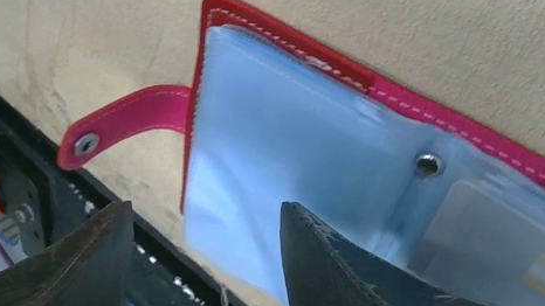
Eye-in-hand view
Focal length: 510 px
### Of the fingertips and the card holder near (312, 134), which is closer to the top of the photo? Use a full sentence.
The card holder near (312, 134) is nearer the top of the photo than the fingertips.

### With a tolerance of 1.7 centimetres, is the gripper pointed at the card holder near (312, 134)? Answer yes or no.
no

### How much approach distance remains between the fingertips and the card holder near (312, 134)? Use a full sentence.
The along-axis distance from the fingertips to the card holder near (312, 134) works out to 1.3 centimetres.

